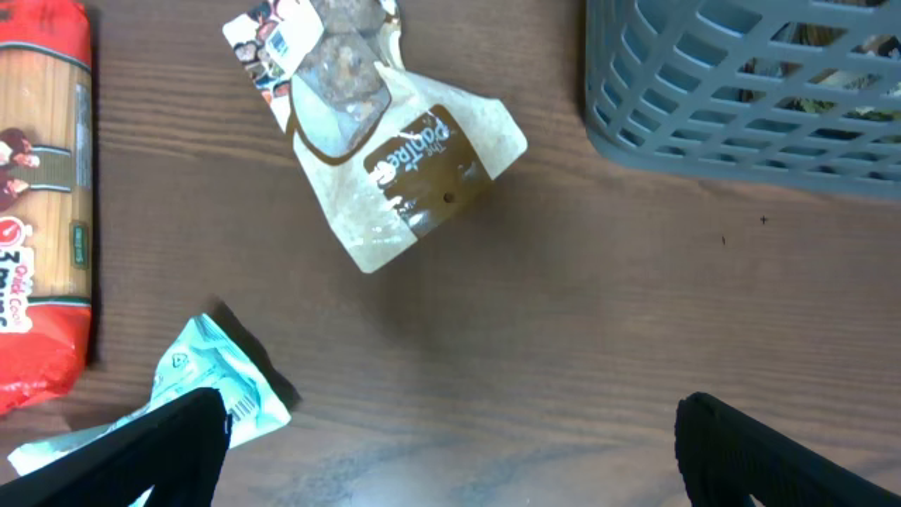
Tell me the distance from the camera to the red spaghetti packet at column 45, row 30.
Answer:
32.1 cm
Can you see if the brown-and-white snack packet at column 408, row 142 is left of the fingertips?
Answer:
yes
End effector frame, image vertical: up or down toward the red spaghetti packet at column 45, row 30?
Answer:
up
What forward advance puts the fingertips level with the brown-and-white snack packet at column 408, row 142?
Answer:
23.7 cm
In which direction and by how much should the end effector translate sideways to align with the red spaghetti packet at column 45, row 30?
Answer:
left by 28.9 cm
In the wrist cam view, is the brown-and-white snack packet at column 408, row 142 up or down from where the gripper points, and by how much?
Answer:
up by 0.4 cm
